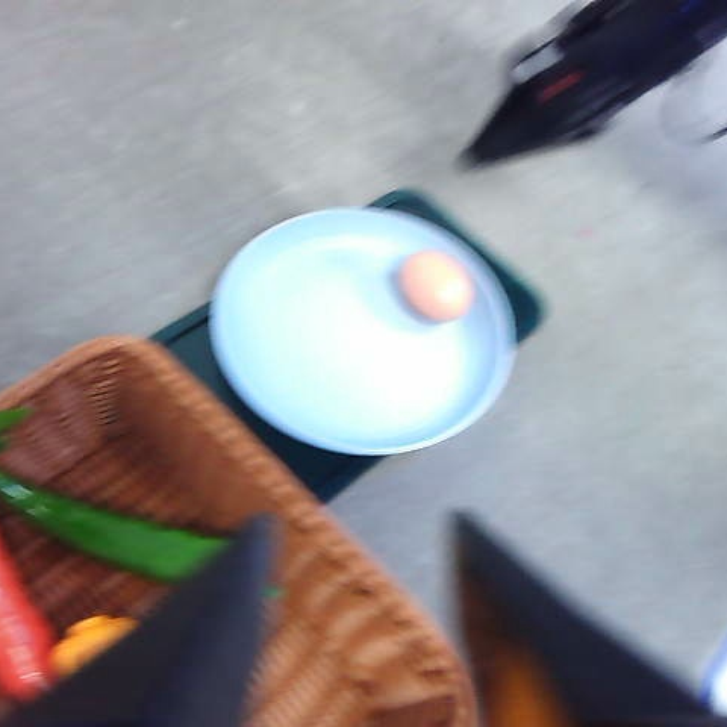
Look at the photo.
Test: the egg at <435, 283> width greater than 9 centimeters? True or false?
false
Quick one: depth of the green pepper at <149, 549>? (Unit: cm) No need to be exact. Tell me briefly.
Relative to the camera, the green pepper at <149, 549> sits at a depth of 37 centimeters.
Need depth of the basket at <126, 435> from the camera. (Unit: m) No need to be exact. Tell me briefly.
The distance between the lens and the basket at <126, 435> is 0.43 meters.
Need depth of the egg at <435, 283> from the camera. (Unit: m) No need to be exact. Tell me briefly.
In camera coordinates, the egg at <435, 283> has a depth of 0.50 meters.
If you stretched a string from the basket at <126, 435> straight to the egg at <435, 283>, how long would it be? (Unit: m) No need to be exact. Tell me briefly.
The straight-line distance between the basket at <126, 435> and the egg at <435, 283> is 0.23 meters.
